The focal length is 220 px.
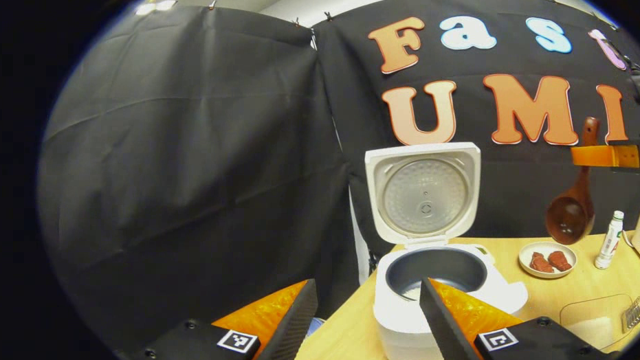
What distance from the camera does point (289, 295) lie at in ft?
0.387

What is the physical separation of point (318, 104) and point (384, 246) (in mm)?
936

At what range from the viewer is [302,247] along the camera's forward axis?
907 millimetres

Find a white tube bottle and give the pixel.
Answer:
[609, 240]

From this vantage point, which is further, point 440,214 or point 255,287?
point 255,287

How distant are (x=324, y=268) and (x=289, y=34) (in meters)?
1.428

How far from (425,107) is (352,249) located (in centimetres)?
93.6

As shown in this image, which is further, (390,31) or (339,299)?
(339,299)

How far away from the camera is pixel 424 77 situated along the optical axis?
0.749 m

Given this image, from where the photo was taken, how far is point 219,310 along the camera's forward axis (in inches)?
22.63

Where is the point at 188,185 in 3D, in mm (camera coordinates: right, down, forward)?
(-388, 9, 557)

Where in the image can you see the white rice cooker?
(406,329)

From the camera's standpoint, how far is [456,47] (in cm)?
60.4

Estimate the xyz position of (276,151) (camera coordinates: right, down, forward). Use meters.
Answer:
(-0.170, -0.125, 0.834)

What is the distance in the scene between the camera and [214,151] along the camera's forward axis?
24.77 inches

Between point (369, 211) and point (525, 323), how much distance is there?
1.110 metres

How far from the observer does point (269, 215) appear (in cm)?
79.1

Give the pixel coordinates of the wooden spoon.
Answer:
(570, 216)

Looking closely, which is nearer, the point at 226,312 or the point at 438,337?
the point at 438,337

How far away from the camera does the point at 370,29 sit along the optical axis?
86.8 centimetres
